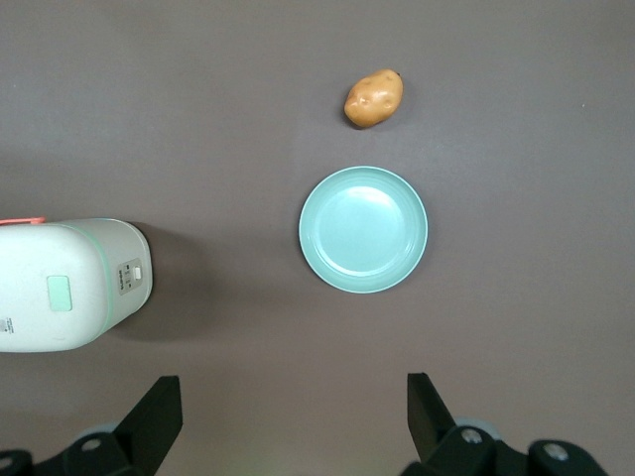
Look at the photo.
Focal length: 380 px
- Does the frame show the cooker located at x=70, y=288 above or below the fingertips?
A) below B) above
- B) above
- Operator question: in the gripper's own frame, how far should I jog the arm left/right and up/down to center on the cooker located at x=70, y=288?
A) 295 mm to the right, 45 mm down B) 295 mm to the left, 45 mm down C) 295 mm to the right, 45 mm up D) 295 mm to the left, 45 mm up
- B) 295 mm to the left, 45 mm down
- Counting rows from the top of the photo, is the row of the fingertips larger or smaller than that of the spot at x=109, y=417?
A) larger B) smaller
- B) smaller
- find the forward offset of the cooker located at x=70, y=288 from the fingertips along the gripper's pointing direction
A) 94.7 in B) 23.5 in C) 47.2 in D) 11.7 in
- D) 11.7 in
